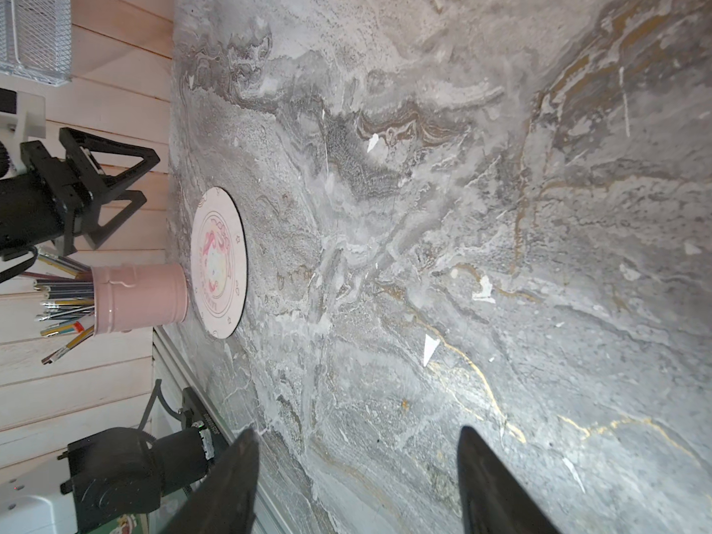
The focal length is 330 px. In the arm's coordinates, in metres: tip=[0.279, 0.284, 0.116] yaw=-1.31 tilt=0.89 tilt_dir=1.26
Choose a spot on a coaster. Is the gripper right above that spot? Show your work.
Coaster: at (218, 250)
Where the gripper would land: (515, 362)
Gap right in the picture ≈ -0.369 m
Gap up in the picture ≈ 0.049 m
Picture right, in the arm's axes = (cos(yaw), sin(yaw)) = (cos(-1.31), sin(-1.31)) = (0.258, -0.966)
Picture up, in the arm's axes = (-sin(yaw), cos(yaw)) = (0.966, 0.258)
Move = gap right · picture right + gap up · picture up = -0.369 · (0.258, -0.966) + 0.049 · (0.966, 0.258) = (-0.048, 0.369) m
Target = tip + move = (0.279, 0.284) + (-0.048, 0.369) = (0.231, 0.653) m
Length of the move = √((-0.048)² + 0.369²) = 0.372 m
Lined up (within 0.02 m)? 0.372 ≥ 0.02, so no
